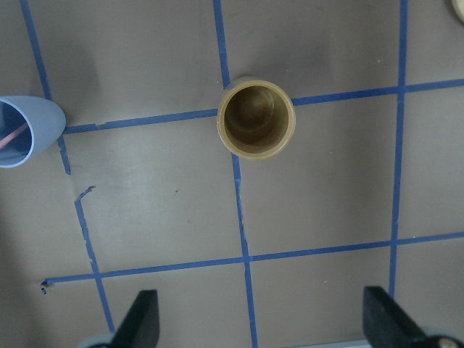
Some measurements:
camera image wise should i go up or down to be aiming at the cup at [257, 112]
(A) up (B) down
A

What is the remaining forward travel for the fingers to reach the cup at [257, 112]?
(A) 0.172 m (B) 0.314 m
B

